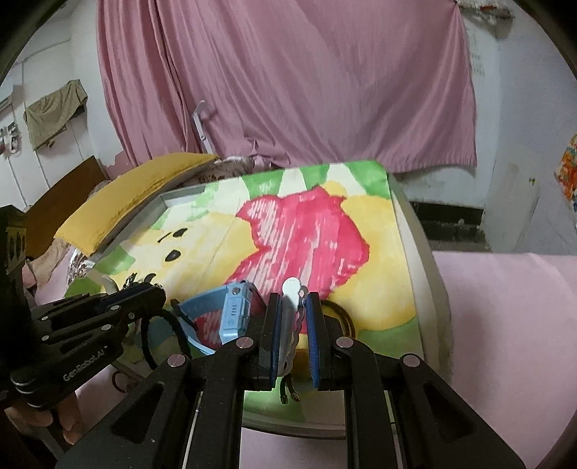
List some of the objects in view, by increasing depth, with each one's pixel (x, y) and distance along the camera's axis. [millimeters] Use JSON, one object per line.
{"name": "blue plastic device", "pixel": [237, 301], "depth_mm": 119}
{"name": "black hair tie", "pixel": [172, 320], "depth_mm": 122}
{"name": "black hair tie", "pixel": [349, 329], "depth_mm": 131}
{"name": "colorful painted tray", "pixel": [334, 228], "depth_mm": 214}
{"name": "yellow pillow", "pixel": [192, 159], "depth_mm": 737}

